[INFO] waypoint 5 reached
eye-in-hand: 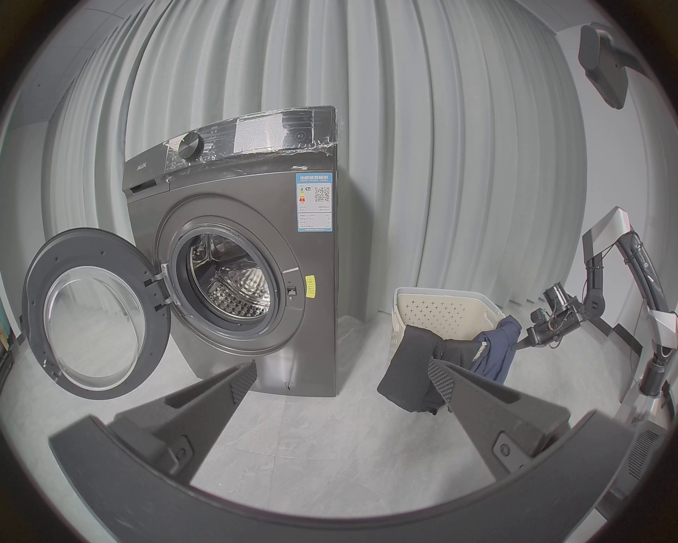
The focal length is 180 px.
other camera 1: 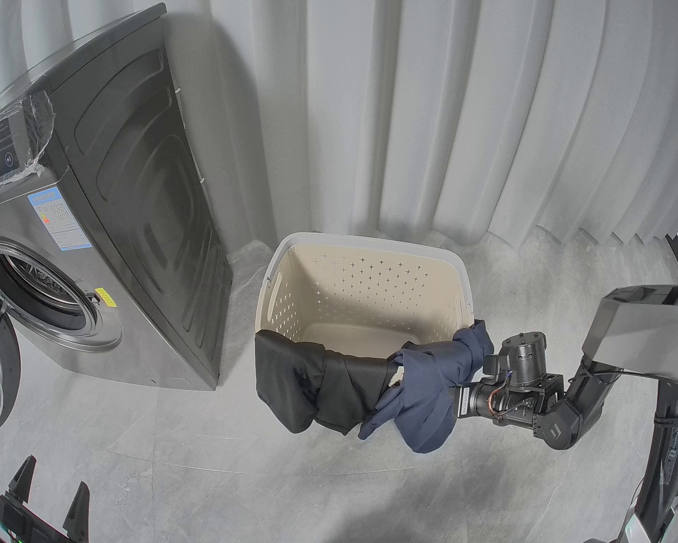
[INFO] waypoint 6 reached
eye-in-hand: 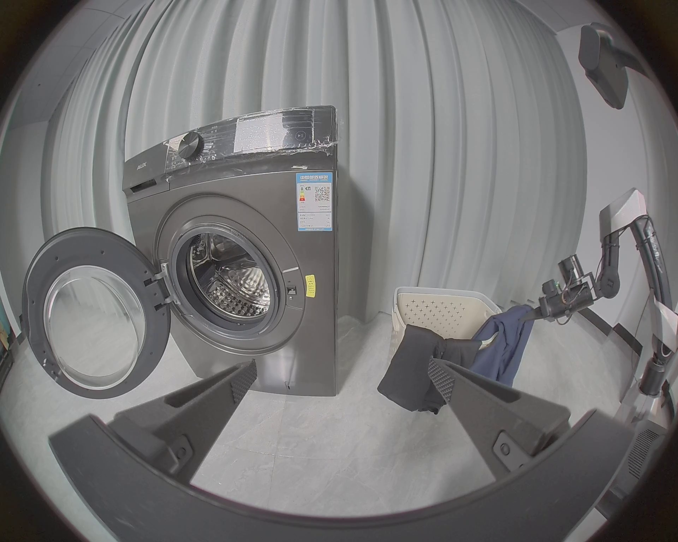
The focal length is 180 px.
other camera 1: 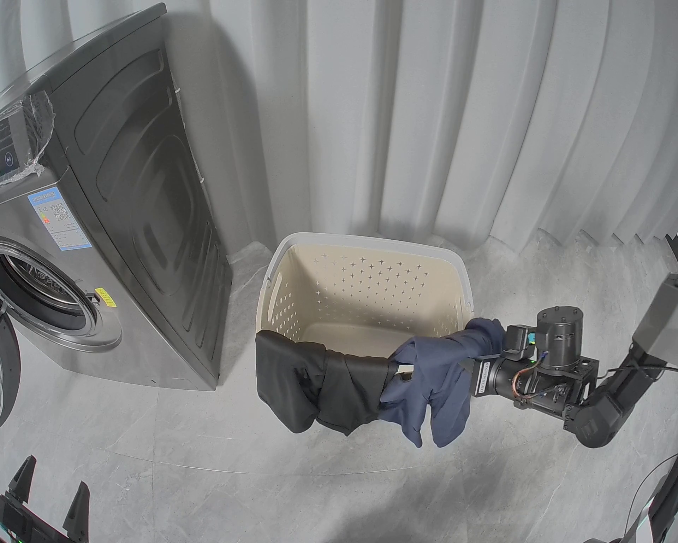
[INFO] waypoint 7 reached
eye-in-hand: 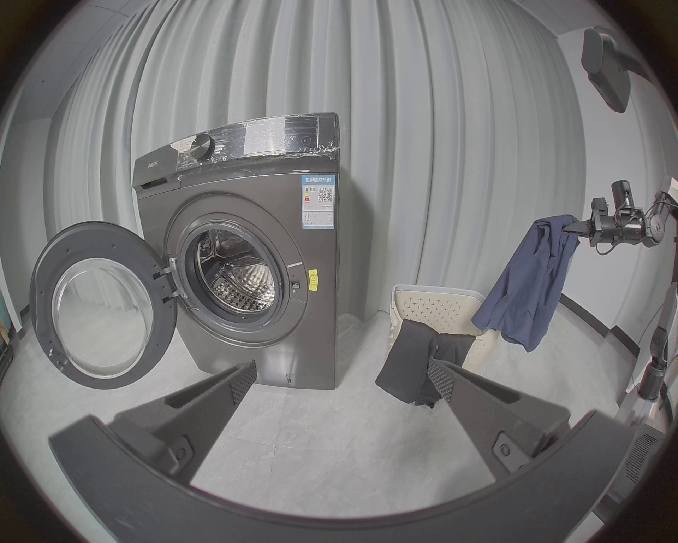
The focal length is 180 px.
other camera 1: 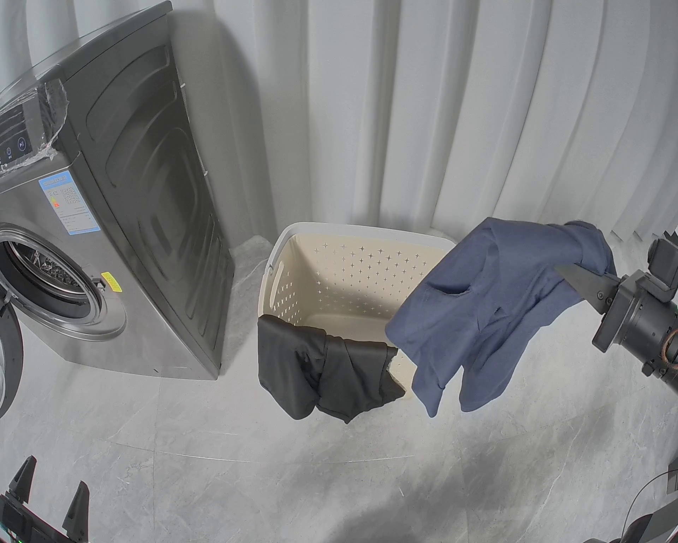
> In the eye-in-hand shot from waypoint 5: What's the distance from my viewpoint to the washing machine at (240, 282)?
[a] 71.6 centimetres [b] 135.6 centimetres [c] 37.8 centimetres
a
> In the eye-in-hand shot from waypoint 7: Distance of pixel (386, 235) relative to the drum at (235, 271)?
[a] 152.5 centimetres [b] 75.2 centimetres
b
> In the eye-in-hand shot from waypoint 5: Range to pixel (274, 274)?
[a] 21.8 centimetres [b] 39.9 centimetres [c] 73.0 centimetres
b
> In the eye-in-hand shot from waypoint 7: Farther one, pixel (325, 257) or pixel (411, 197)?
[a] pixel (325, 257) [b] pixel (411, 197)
b
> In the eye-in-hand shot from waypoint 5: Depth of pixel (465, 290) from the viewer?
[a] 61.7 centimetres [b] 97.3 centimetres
b
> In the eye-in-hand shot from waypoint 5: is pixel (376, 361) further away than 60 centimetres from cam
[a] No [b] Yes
b
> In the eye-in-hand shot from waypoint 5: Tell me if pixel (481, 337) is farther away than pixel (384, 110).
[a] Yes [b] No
b
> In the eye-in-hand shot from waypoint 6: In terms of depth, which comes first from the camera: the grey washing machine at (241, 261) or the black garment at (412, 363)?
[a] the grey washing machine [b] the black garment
b
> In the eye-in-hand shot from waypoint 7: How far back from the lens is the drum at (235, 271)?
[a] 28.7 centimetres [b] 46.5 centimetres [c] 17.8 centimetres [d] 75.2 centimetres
d
